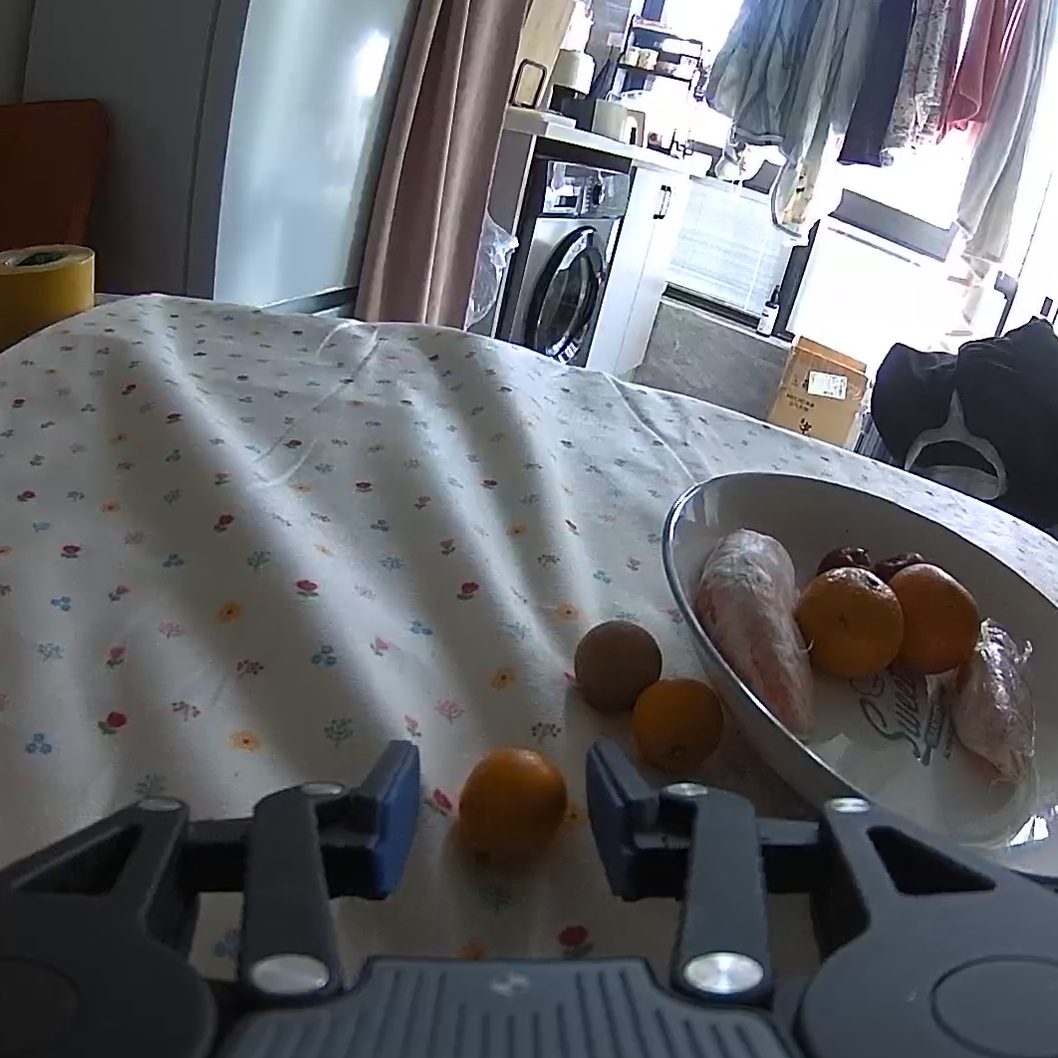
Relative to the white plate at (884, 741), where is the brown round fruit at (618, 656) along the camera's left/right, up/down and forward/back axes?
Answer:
9.4 cm to the left, 3.2 cm up, 1.1 cm back.
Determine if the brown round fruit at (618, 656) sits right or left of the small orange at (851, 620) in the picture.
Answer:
Left.
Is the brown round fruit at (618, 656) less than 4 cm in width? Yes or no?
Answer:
Yes.
